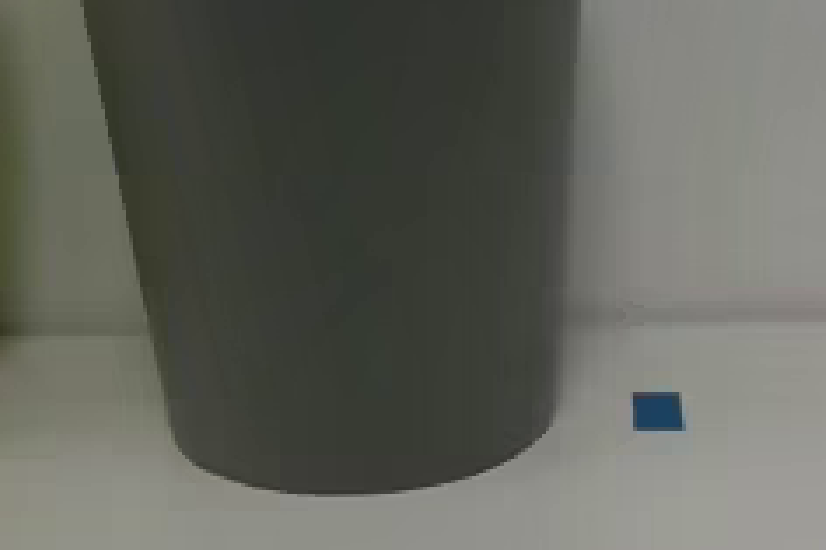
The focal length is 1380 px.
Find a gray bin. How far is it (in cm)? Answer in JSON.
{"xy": [344, 148], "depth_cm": 45.2}
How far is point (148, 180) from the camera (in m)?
0.49
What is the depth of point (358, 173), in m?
0.46
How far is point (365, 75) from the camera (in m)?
0.44
